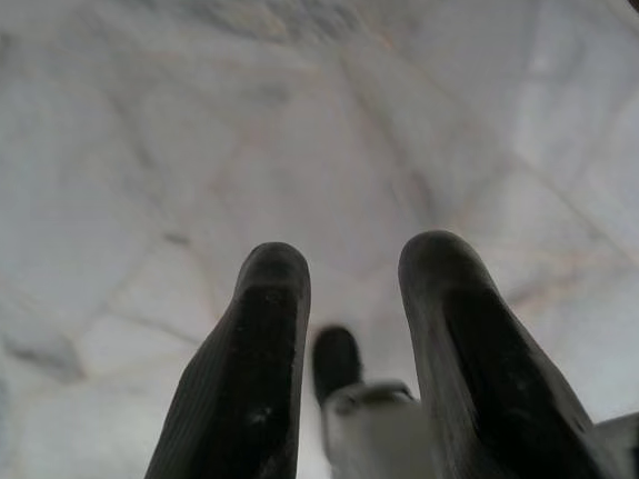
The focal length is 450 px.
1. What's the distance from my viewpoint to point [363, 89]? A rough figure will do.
approximately 0.69 m
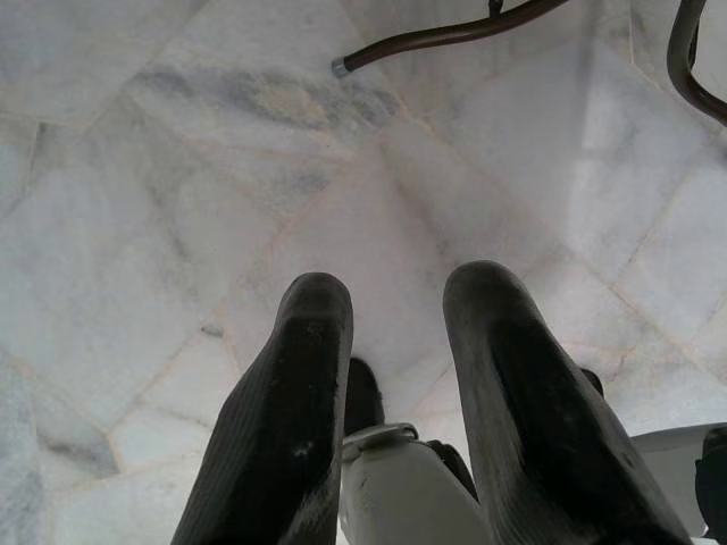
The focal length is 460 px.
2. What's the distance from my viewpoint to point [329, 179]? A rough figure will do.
approximately 0.68 m
